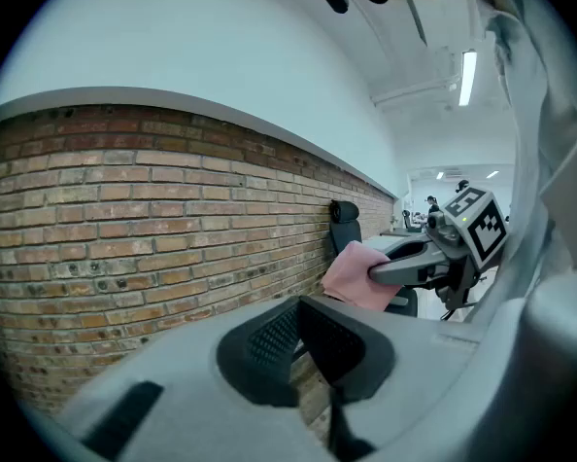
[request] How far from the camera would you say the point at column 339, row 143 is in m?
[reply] roughly 0.855m
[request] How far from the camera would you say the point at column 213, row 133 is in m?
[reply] roughly 0.492m
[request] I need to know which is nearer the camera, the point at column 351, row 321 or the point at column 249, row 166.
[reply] the point at column 351, row 321
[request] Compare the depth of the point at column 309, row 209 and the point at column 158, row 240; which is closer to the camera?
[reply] the point at column 158, row 240
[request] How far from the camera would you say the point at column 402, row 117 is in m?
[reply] roughly 1.974m
